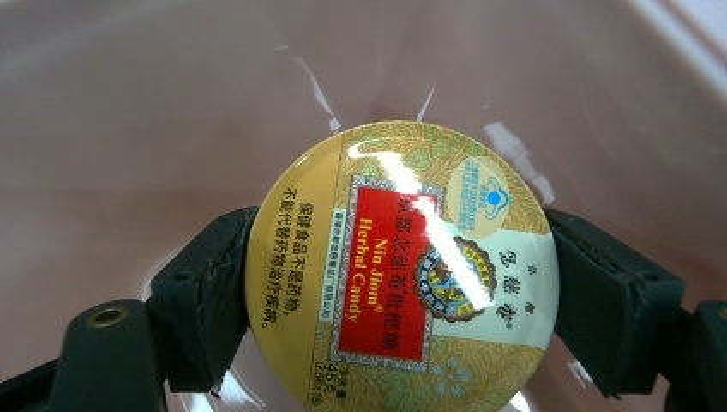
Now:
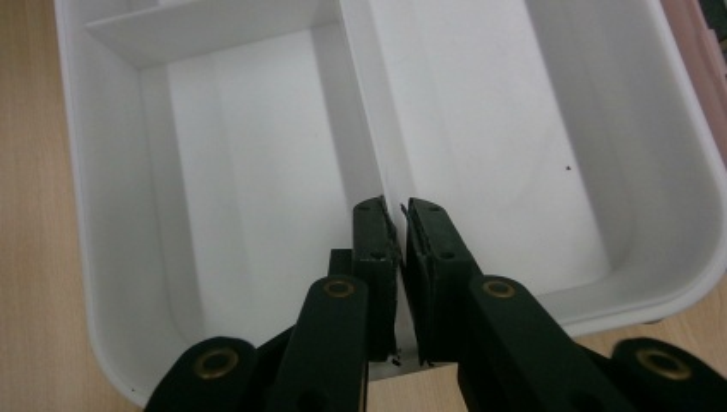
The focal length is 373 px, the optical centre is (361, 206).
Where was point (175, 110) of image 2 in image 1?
out of view
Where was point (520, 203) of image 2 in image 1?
out of view
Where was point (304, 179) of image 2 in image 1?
out of view
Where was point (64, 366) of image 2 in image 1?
out of view
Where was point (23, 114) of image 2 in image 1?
out of view
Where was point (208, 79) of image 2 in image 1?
out of view
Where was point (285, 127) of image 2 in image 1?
out of view
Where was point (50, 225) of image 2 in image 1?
out of view
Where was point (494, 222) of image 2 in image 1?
out of view
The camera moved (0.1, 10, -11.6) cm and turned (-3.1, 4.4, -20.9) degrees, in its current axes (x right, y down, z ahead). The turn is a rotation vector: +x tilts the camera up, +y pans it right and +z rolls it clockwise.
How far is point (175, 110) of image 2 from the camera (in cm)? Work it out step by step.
In image 1: out of view, so can't triangulate
Depth ≈ 19.2 cm
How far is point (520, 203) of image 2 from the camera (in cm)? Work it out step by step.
In image 1: out of view, so can't triangulate
Depth ≈ 17.2 cm
